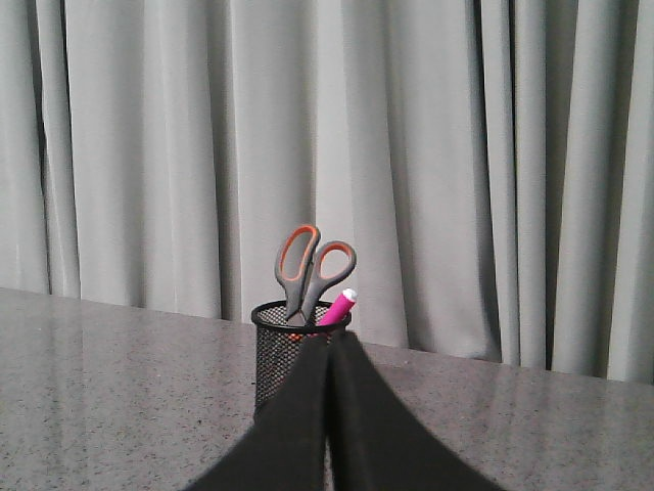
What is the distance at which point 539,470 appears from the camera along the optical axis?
0.384 metres

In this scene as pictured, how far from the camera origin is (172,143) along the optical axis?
73.3 centimetres

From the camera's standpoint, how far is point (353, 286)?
0.672 metres

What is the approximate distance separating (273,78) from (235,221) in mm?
216

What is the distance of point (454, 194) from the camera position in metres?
0.627

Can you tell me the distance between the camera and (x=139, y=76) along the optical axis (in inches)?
31.50

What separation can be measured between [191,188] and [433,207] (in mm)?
352

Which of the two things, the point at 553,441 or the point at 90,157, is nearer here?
the point at 553,441

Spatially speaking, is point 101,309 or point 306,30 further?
point 101,309

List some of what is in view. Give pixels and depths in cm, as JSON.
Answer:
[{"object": "bin", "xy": [278, 353], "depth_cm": 41.8}]

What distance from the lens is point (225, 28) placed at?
72.1cm

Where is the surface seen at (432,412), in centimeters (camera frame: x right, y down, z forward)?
(9.6, 16.7, 47.4)

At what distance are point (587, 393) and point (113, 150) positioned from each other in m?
0.730

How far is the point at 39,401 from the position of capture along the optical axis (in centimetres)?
48.1

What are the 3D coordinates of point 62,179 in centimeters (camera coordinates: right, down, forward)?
(-44.2, -9.1, 83.2)

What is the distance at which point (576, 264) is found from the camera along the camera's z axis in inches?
22.69

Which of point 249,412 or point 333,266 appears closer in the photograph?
point 249,412

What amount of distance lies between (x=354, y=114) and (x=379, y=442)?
23.27 inches
